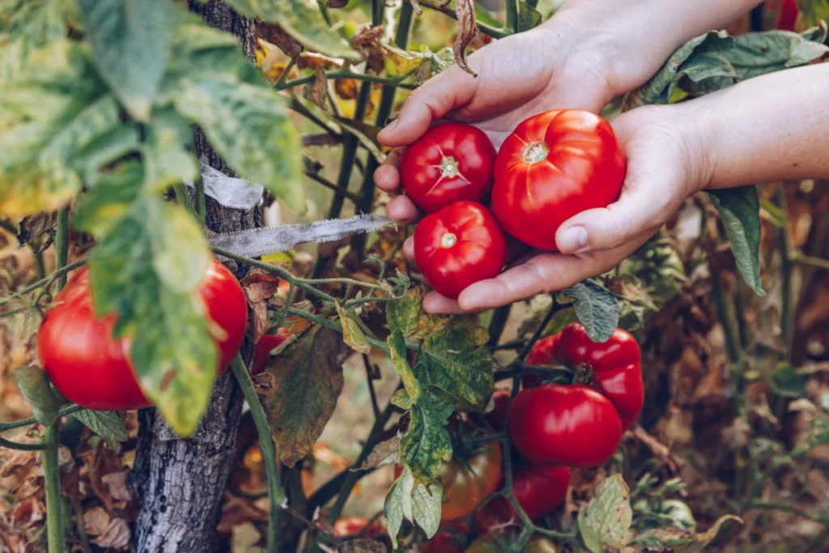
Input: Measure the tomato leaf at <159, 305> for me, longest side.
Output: Looks like 91mm.
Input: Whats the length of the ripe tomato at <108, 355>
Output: Around 105mm, longest side.
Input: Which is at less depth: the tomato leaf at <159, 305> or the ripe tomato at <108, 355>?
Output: The tomato leaf is closest.
